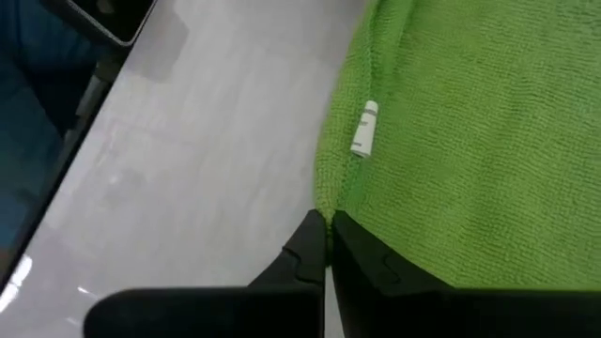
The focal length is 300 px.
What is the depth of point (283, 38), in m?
0.168
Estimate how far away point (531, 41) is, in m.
0.129
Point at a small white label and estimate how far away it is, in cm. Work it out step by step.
Position in the image: (365, 127)
Opposite edges: (359, 156), (369, 100)
Span in the image = sqrt((369 - 359)^2 + (156 - 100)^2) = 57 px
Physical span ≈ 2.5 cm
Distance = focal length * physical span / span in the image = 300 * 2.5 / 57 = 13.2 cm
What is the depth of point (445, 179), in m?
0.122
